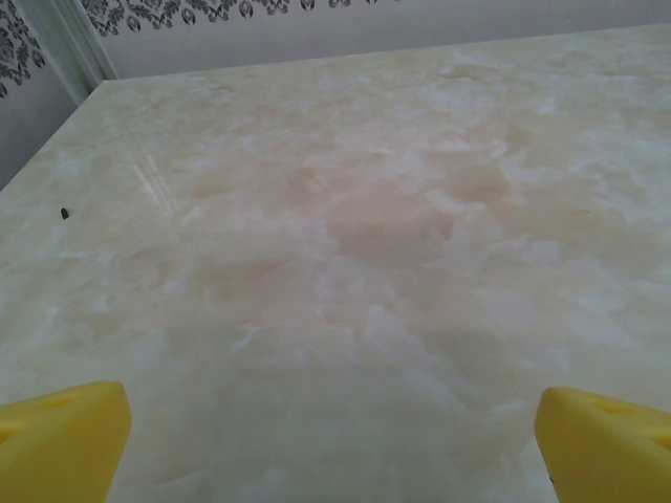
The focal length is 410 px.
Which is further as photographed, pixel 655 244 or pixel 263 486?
pixel 655 244

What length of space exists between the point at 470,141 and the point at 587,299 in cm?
13.8

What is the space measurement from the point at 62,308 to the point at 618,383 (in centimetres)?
27.9

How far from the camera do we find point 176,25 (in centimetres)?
46.8

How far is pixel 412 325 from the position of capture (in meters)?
0.20

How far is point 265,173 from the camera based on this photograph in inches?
11.53

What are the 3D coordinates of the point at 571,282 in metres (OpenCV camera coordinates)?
(0.118, 0.013, 0.199)

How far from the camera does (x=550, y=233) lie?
0.725 feet

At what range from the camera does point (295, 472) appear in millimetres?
160

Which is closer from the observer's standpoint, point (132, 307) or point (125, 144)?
point (132, 307)

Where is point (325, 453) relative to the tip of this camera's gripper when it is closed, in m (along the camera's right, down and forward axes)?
(-0.002, 0.044, 0.069)

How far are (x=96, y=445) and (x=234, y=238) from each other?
0.18 meters

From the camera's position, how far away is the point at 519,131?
0.29 m

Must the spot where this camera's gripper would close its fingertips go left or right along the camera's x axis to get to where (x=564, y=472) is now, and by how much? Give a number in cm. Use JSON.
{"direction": "right", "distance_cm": 4.7}

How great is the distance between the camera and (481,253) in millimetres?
219

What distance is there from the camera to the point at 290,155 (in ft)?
1.00

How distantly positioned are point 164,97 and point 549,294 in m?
0.38

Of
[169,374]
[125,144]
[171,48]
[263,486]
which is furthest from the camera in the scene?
[171,48]

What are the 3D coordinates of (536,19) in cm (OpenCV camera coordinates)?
(22.1, -25.1, 43.5)

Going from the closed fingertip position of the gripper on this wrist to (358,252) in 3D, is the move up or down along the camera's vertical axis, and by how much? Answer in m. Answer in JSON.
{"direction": "up", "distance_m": 0.036}

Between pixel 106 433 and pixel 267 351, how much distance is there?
11.3 cm

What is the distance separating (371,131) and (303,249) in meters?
0.12

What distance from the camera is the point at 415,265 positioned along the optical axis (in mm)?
219

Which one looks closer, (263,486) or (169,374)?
(263,486)

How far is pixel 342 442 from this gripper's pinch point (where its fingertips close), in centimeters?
8.2

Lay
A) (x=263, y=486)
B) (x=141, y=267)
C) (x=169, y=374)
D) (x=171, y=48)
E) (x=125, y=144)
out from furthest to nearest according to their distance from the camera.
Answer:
(x=171, y=48) → (x=125, y=144) → (x=141, y=267) → (x=169, y=374) → (x=263, y=486)

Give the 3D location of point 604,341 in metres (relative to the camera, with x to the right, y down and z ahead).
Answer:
(0.119, 0.037, 0.177)
